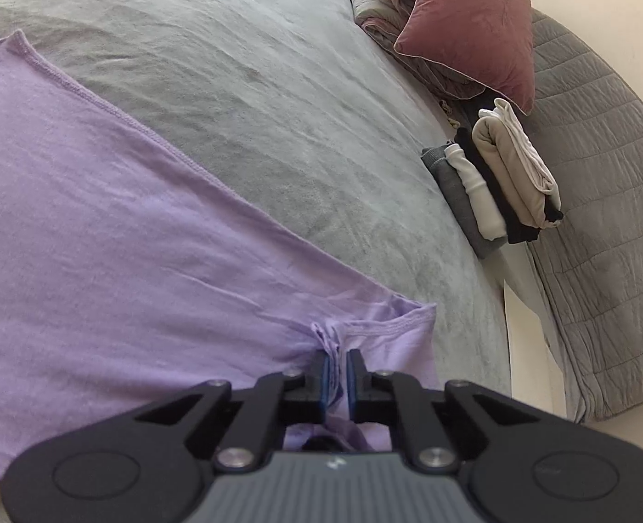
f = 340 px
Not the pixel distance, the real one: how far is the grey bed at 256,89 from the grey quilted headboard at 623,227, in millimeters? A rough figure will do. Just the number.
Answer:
941
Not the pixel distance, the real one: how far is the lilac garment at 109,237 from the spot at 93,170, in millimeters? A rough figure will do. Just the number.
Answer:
35
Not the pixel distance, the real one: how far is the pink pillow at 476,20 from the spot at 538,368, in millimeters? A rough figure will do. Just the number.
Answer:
807
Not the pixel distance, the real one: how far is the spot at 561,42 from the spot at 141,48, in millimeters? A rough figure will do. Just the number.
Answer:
1446
